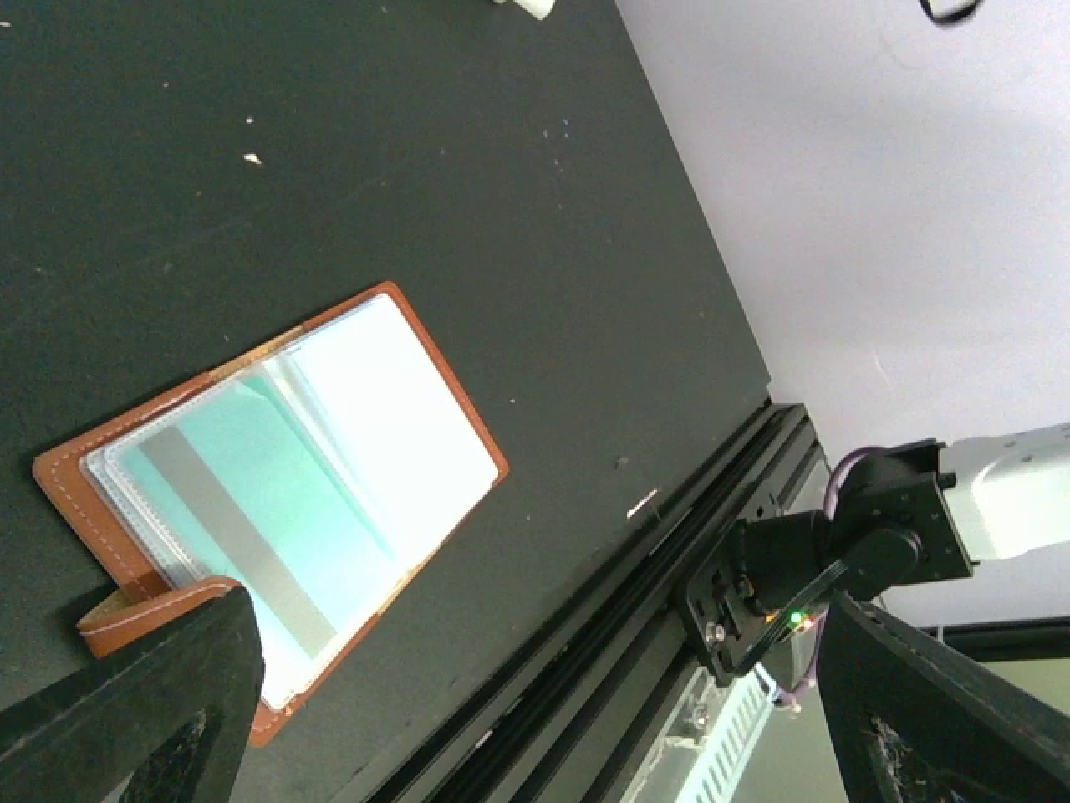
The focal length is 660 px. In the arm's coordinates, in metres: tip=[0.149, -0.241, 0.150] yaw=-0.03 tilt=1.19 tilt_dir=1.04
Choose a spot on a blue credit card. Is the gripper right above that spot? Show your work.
Blue credit card: at (278, 485)
Where the gripper would land: (141, 690)
Offset right in the picture ≈ 0.023 m
Offset up in the picture ≈ 0.065 m
Picture right, in the arm's axes = (cos(yaw), sin(yaw)) = (cos(-0.03), sin(-0.03)) = (1.000, -0.030)
Picture up, in the arm's axes = (-sin(yaw), cos(yaw)) = (0.030, 1.000)
Move = offset right × picture right + offset up × picture up = 0.023 × (1.000, -0.030) + 0.065 × (0.030, 1.000) = (0.025, 0.064) m
Goal = tip + move = (0.149, -0.241) + (0.025, 0.064) = (0.174, -0.177) m
Length of the move = √(0.025² + 0.064²) = 0.069 m
Lined up (within 0.02 m)? 0.069 ≥ 0.02, so no
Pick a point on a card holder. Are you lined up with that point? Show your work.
Card holder: at (440, 362)
Where the gripper would land: (141, 690)
Offset right in the picture ≈ 0.087 m
Offset up in the picture ≈ 0.145 m
Picture right, in the arm's axes = (cos(yaw), sin(yaw)) = (cos(-0.03), sin(-0.03)) = (1.000, -0.030)
Picture up, in the arm's axes = (-sin(yaw), cos(yaw)) = (0.030, 1.000)
Move = offset right × picture right + offset up × picture up = 0.087 × (1.000, -0.030) + 0.145 × (0.030, 1.000) = (0.091, 0.142) m
Goal = tip + move = (0.149, -0.241) + (0.091, 0.142) = (0.240, -0.099) m
Length of the move = √(0.091² + 0.142²) = 0.169 m
Lined up (within 0.02 m)? 0.169 ≥ 0.02, so no
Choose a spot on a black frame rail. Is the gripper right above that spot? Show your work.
Black frame rail: at (669, 554)
Where the gripper would land: (141, 690)
Offset right in the picture ≈ 0.287 m
Offset up in the picture ≈ 0.103 m
Picture right, in the arm's axes = (cos(yaw), sin(yaw)) = (cos(-0.03), sin(-0.03)) = (1.000, -0.030)
Picture up, in the arm's axes = (-sin(yaw), cos(yaw)) = (0.030, 1.000)
Move = offset right × picture right + offset up × picture up = 0.287 × (1.000, -0.030) + 0.103 × (0.030, 1.000) = (0.290, 0.094) m
Goal = tip + move = (0.149, -0.241) + (0.290, 0.094) = (0.439, -0.147) m
Length of the move = √(0.290² + 0.094²) = 0.305 m
Lined up (within 0.02 m)? 0.305 ≥ 0.02, so no
